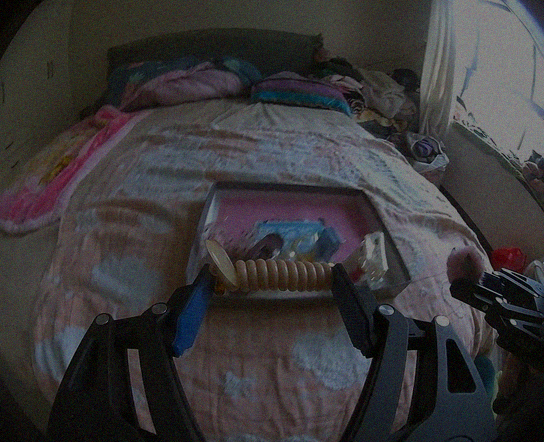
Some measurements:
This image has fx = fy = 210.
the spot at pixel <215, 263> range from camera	10.2 cm.
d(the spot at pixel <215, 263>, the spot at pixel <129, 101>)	130.3 cm.
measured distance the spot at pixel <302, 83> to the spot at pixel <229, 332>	126.6 cm.
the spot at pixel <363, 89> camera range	140.3 cm.
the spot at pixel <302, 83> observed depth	105.5 cm.
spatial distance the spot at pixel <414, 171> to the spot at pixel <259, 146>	55.9 cm.
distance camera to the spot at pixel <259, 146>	59.2 cm.
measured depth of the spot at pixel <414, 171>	62.6 cm.
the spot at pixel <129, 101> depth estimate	86.8 cm.
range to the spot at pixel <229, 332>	21.7 cm.
